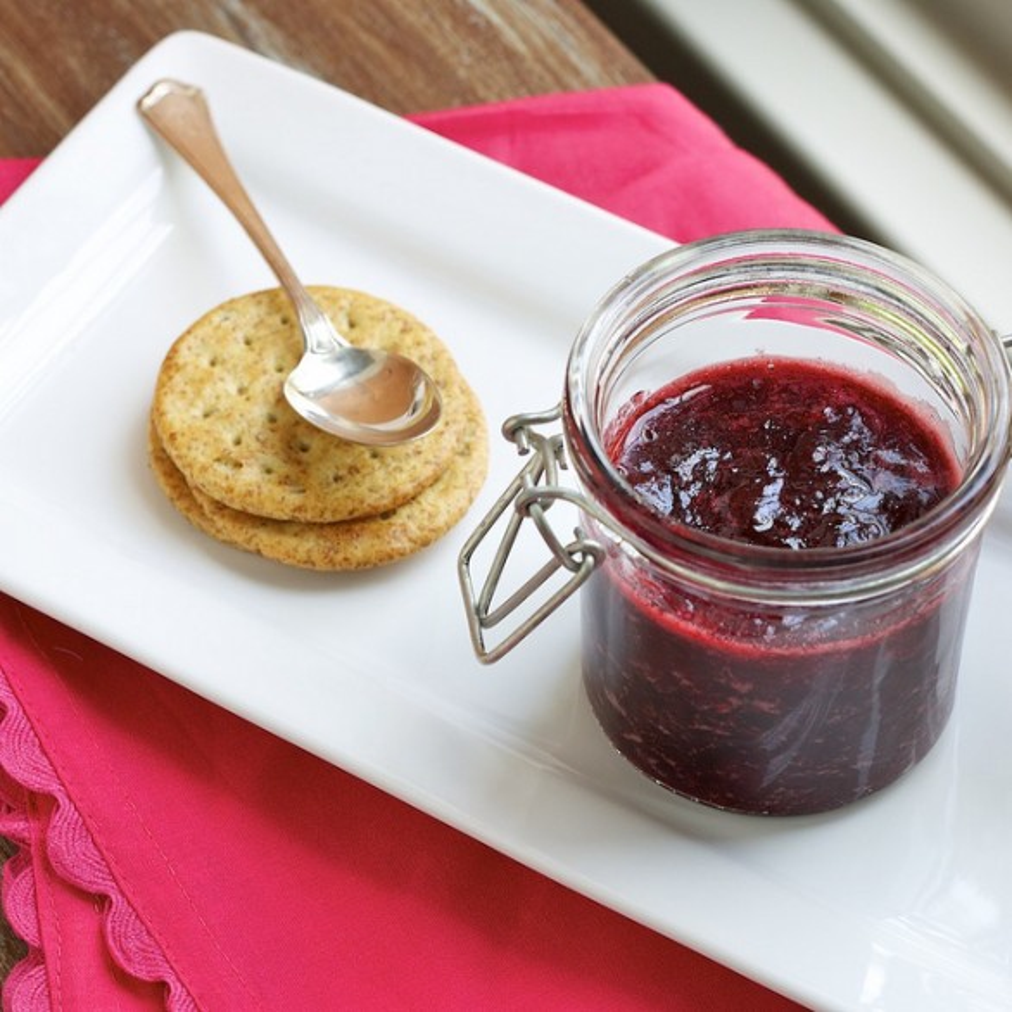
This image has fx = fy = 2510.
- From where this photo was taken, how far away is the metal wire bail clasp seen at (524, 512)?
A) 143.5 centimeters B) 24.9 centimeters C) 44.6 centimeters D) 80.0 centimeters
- C
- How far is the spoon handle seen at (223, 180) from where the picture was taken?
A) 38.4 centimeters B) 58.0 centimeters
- B
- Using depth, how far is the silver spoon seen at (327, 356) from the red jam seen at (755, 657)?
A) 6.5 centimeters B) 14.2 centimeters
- B
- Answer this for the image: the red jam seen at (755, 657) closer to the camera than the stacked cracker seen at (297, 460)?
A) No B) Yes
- B
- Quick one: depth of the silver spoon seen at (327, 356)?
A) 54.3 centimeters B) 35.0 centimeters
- A
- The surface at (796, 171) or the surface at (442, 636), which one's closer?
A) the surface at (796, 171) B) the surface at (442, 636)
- B
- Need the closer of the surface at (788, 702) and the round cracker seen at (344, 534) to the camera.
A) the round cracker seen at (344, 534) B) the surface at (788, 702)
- B
